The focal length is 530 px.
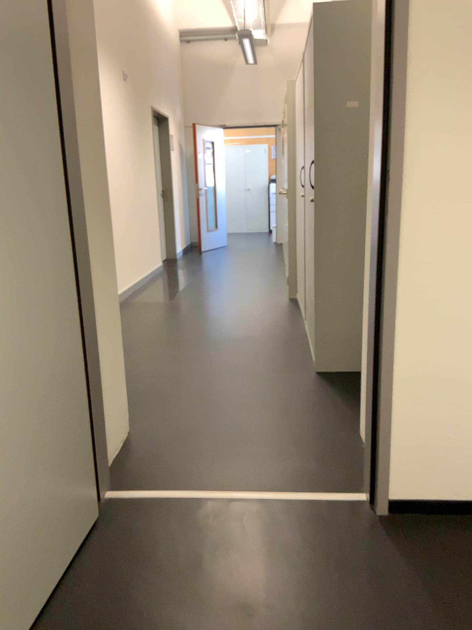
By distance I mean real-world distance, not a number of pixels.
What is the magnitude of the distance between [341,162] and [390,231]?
132 cm

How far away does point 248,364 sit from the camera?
3.16 meters

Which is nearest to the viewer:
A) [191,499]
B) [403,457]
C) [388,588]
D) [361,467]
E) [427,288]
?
[388,588]

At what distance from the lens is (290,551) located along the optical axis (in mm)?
1528

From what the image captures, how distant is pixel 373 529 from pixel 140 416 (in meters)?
1.23

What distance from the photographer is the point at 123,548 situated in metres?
1.56

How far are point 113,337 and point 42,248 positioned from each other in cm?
82

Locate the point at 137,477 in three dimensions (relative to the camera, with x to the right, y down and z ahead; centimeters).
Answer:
(-36, 62, 193)

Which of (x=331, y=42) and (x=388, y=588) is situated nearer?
(x=388, y=588)

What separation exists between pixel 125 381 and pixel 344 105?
6.06 feet

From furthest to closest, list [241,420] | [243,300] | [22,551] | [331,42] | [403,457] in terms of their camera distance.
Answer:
1. [243,300]
2. [331,42]
3. [241,420]
4. [403,457]
5. [22,551]

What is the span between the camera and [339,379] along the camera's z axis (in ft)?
9.47

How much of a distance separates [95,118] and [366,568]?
171cm

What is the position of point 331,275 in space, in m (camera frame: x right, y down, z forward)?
(0.52, -0.18, 2.86)

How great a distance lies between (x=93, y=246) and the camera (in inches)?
73.7

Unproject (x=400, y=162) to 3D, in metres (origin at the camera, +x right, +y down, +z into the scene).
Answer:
(0.45, -0.40, 1.44)

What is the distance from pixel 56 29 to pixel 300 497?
5.33ft

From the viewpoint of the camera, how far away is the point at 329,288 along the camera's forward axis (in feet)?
9.43

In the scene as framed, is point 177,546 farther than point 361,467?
No

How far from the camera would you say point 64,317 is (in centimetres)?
147

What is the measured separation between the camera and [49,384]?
53.7 inches

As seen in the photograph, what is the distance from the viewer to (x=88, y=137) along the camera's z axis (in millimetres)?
1839

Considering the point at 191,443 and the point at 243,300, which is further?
the point at 243,300
